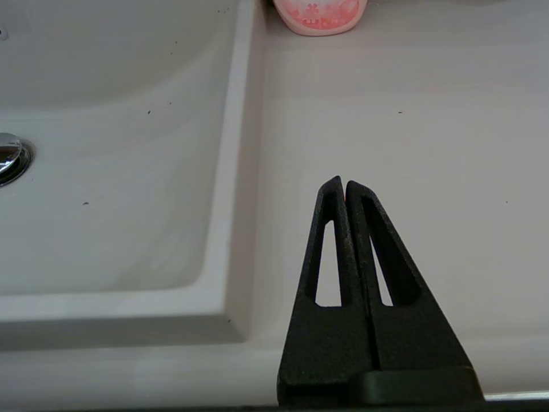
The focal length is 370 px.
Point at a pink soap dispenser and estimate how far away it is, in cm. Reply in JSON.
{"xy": [315, 18], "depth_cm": 38.8}
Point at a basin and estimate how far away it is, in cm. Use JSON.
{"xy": [104, 246], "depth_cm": 33.5}
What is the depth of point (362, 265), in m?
0.09
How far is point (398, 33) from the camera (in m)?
0.41
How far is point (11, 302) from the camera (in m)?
0.22
